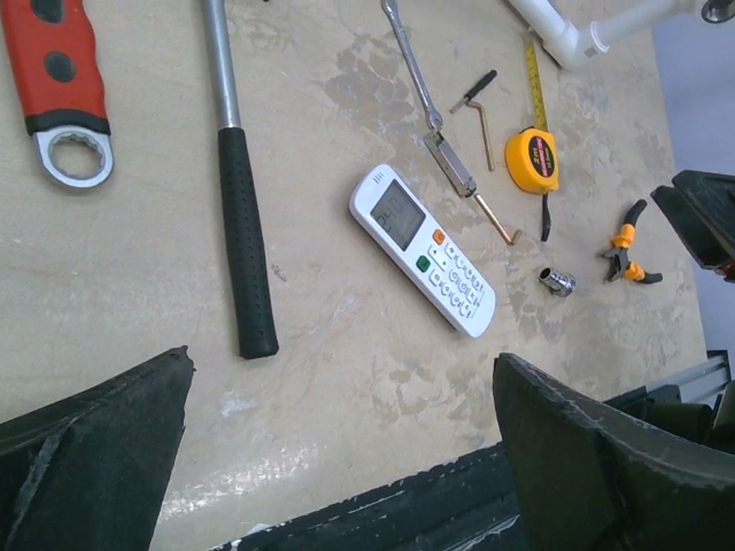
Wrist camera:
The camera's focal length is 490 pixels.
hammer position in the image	(240,218)
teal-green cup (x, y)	Not found
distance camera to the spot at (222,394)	26.2 cm
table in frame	True
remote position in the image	(424,249)
